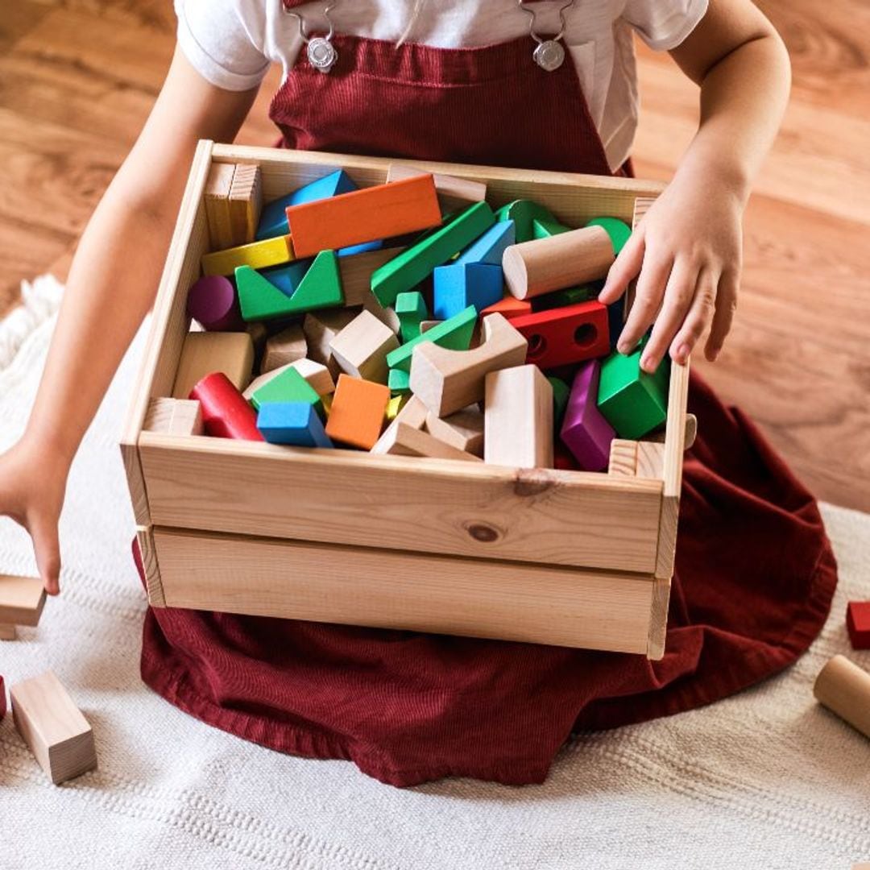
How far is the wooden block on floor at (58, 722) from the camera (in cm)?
100.8
